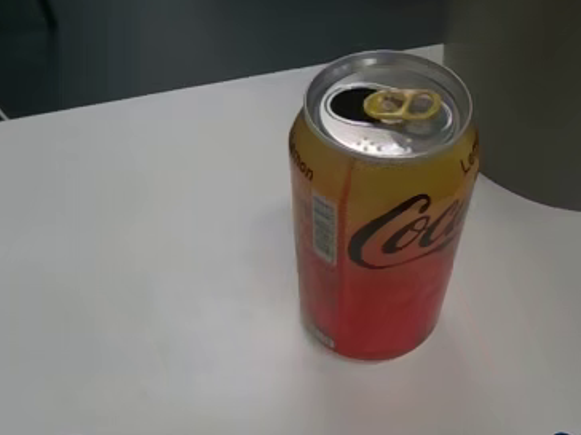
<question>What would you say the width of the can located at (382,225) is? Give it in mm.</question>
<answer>approximately 61mm</answer>
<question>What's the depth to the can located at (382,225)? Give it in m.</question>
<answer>approximately 0.202m</answer>
